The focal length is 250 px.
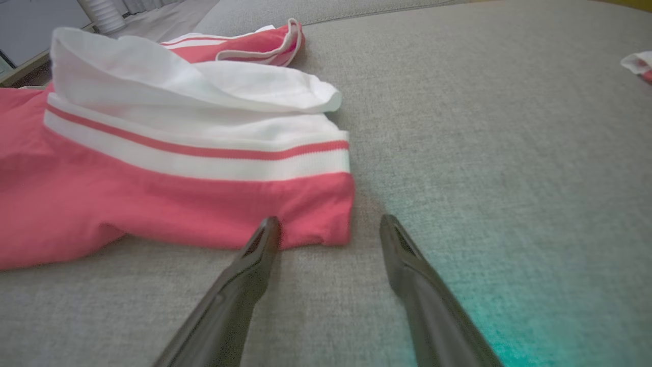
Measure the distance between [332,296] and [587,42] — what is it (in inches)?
9.80

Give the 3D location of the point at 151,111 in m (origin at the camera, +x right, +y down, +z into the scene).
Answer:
(-0.080, -0.042, 0.113)

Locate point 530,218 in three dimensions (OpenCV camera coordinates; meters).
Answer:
(0.076, 0.006, 0.092)

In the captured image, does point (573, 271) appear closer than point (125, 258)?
Yes

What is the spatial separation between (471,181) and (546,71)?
10.8 centimetres

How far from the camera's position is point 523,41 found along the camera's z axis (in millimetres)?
175

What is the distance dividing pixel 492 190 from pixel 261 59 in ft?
0.51

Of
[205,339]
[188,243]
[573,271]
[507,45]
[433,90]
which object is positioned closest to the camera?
[205,339]

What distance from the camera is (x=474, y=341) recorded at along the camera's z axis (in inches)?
2.35

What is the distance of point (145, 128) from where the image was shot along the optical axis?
11.0 centimetres

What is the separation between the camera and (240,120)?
11.4 centimetres

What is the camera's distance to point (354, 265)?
0.297 ft

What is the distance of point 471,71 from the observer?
0.15m

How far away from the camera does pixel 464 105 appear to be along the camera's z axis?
133 mm

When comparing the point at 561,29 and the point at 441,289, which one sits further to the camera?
the point at 561,29

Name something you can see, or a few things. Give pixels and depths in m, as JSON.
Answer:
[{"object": "white sleeve", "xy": [203, 102], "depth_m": 0.110}, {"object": "garment", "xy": [315, 214], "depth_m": 0.097}]

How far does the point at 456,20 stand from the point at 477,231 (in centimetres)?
22.3

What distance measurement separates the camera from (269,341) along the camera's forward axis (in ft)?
0.27
